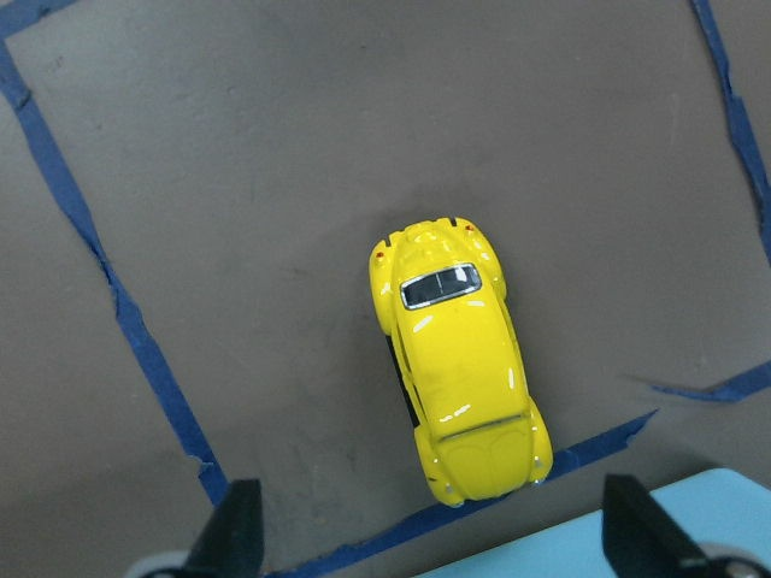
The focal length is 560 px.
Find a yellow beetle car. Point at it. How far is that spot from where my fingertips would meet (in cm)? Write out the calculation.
Where the fingertips would meet: pixel (430, 494), depth ≈ 16.0 cm
Yellow beetle car: pixel (437, 283), depth ≈ 18.3 cm
Forward = object depth - fingertip depth = 18.3 - 16.0 = 2.3 cm
Right of the fingertips ≈ 0.4 cm
Down from the fingertips ≈ -6.1 cm
Distance = √(forward² + right² + down²) = √(2.3² + 0.4² + (-6.1)²) = 6.5 cm
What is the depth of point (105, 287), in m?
0.213
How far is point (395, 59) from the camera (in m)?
0.203
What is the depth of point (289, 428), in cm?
22.2
